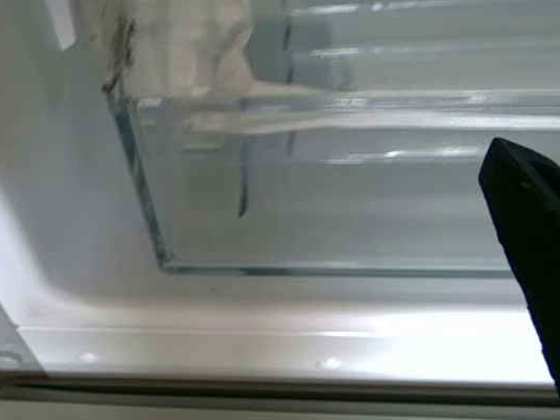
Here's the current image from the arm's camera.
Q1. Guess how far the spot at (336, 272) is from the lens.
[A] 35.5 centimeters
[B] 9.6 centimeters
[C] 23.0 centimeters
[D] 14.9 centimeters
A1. [C]

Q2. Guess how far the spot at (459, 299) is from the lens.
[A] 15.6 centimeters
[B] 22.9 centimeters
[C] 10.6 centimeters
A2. [B]

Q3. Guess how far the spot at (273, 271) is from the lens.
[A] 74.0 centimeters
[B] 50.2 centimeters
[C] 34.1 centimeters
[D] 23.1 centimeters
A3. [D]

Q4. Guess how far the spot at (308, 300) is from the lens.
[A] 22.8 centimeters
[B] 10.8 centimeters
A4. [A]

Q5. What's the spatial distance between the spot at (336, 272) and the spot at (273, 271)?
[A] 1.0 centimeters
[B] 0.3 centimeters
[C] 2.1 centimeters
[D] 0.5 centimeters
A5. [C]

